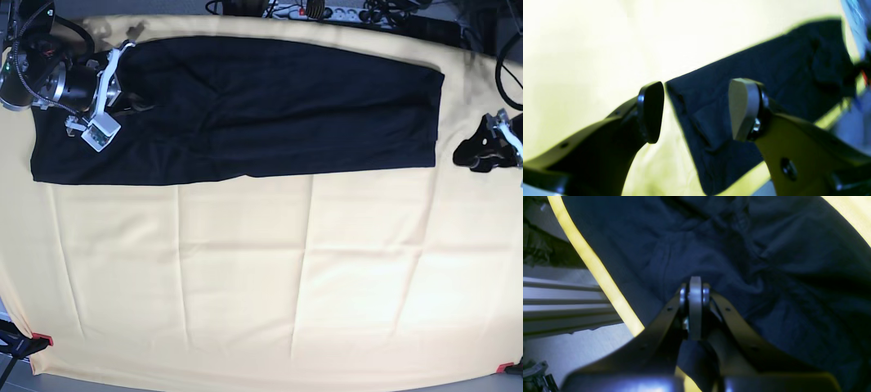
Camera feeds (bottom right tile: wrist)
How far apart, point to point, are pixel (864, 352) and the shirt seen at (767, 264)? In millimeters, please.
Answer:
129
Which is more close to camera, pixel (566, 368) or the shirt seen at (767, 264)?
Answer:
shirt seen at (767, 264)
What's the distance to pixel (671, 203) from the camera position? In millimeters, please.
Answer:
199
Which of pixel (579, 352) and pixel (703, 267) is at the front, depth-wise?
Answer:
pixel (703, 267)
